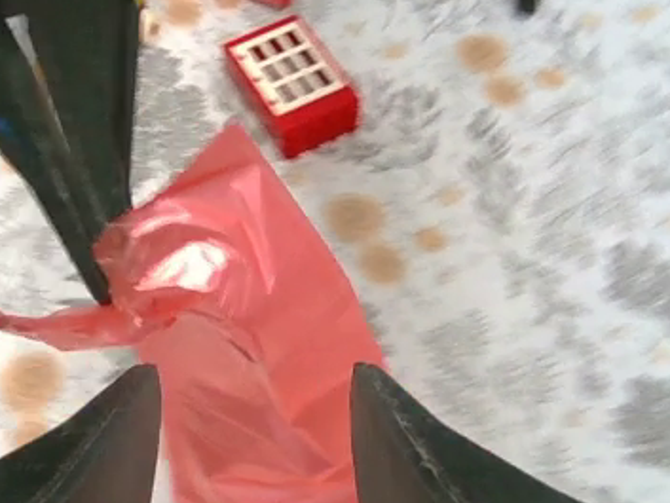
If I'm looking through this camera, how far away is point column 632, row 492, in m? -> Approximately 0.434 metres.
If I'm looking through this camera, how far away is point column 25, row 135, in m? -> Approximately 0.145 metres.
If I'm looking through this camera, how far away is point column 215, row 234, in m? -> Approximately 0.164 metres.
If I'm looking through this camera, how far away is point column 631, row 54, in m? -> Approximately 0.601 metres.
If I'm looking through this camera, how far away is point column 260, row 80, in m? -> Approximately 0.535 metres.
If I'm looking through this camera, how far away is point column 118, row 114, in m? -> Approximately 0.152 metres.
